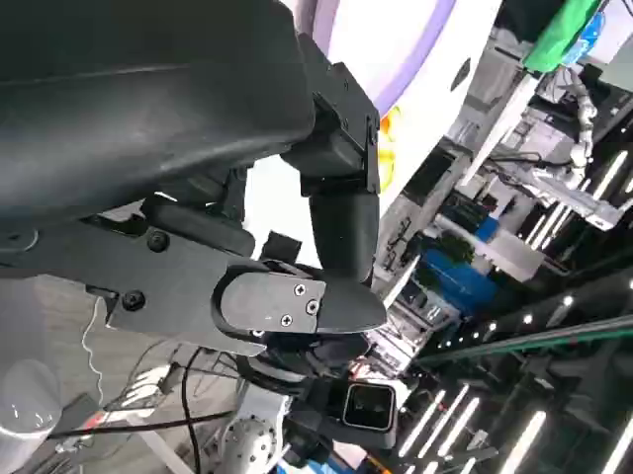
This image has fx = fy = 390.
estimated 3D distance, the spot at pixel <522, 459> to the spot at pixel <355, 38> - 13.5 ft.
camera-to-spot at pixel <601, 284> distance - 12.8 ft.
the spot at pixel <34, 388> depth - 1.1 ft.
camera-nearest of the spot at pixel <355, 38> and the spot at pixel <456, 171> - The spot at pixel <355, 38>.
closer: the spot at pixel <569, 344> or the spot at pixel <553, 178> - The spot at pixel <553, 178>.
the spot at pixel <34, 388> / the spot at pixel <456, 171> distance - 8.8 ft.
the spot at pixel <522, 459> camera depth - 11.0 ft.
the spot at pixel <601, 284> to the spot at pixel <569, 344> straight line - 2.3 ft.
